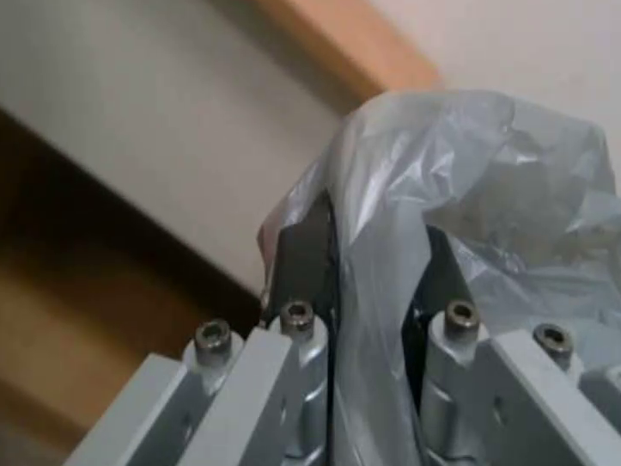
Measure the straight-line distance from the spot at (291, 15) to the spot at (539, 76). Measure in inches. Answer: About 18.9 in
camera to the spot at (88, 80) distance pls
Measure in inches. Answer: About 11.0 in
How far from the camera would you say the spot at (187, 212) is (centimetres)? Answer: About 30.9 cm
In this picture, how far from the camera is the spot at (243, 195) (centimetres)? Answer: About 30.0 cm
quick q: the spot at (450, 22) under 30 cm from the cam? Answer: No
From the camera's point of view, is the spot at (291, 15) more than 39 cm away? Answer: No
